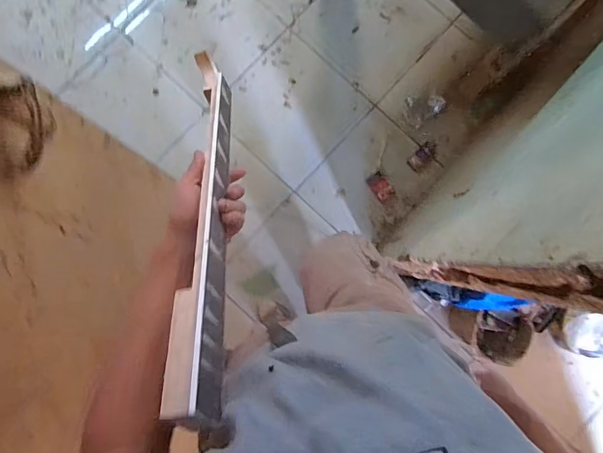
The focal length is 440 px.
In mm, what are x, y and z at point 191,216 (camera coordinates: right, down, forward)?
(-130, -12, 519)

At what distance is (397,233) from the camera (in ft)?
4.506

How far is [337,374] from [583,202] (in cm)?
34.5

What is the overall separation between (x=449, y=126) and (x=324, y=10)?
568 millimetres

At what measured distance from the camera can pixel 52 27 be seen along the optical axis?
143.5 cm

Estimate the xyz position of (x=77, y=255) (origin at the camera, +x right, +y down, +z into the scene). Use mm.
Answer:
(-289, 37, 567)

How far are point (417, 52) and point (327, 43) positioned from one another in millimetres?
301

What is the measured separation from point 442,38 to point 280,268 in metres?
0.937

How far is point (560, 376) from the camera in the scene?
135.9 cm

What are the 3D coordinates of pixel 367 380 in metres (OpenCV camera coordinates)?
(0.055, 0.128, 0.364)

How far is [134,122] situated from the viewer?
4.719 ft

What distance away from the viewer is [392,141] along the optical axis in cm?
143.6

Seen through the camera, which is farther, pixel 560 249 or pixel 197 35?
pixel 197 35

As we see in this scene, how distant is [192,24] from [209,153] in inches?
42.27

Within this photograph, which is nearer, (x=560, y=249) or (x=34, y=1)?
(x=560, y=249)

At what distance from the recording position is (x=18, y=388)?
0.432 m

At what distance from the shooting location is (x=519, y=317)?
4.298 feet

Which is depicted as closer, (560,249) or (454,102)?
(560,249)

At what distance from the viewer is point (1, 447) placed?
1.315 ft

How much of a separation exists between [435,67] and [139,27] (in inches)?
38.96

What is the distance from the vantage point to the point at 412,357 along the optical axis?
1.319 ft
